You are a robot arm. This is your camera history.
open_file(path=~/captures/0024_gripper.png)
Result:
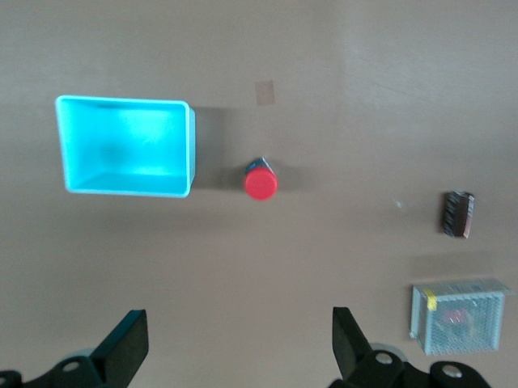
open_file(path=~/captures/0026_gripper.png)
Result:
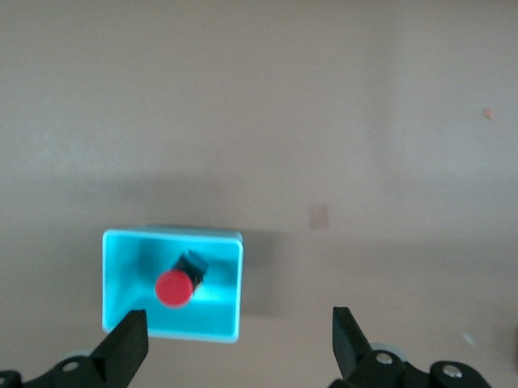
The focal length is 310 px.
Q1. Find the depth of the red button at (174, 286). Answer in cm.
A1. Around 31.2 cm

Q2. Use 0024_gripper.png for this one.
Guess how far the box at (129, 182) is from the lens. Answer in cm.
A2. Around 39.6 cm

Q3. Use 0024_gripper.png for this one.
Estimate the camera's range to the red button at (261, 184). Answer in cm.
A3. Around 36.0 cm

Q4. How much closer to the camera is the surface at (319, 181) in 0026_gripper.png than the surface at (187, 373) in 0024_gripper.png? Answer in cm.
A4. 14.6 cm

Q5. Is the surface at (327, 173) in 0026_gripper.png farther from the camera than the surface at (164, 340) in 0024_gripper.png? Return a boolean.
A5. False

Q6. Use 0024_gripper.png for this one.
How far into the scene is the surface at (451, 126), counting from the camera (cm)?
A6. Around 41.8 cm

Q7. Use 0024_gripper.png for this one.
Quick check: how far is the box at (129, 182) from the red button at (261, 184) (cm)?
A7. Around 17.0 cm

